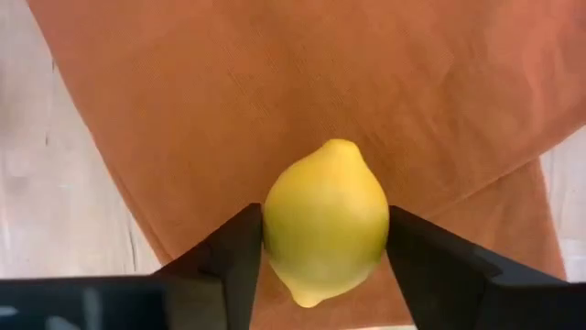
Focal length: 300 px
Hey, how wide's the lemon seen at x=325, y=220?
0.044 m wide.
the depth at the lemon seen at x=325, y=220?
Roughly 0.089 m from the viewpoint.
